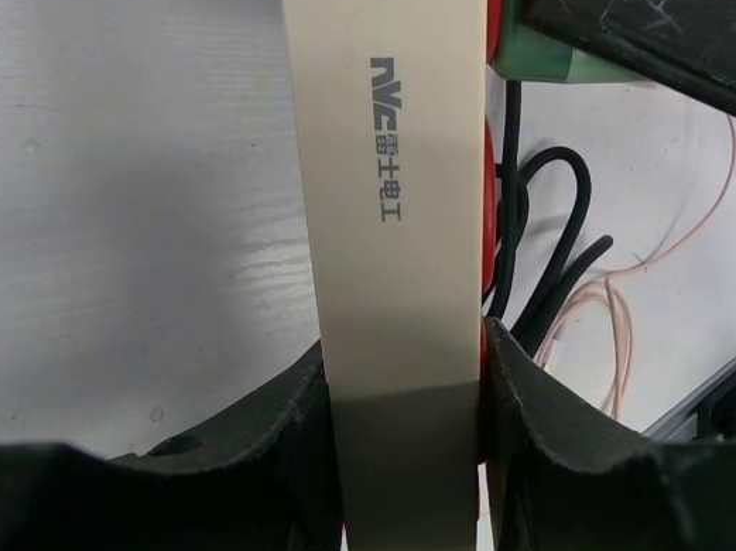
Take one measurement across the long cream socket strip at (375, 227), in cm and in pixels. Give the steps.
Physical size ≈ 2.7 cm
Opposite edges: (308, 227), (479, 227)
Size in the image = 479 − 308 = 171 px
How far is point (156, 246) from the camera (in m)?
0.164
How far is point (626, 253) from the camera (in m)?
0.358
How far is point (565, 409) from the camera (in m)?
0.086
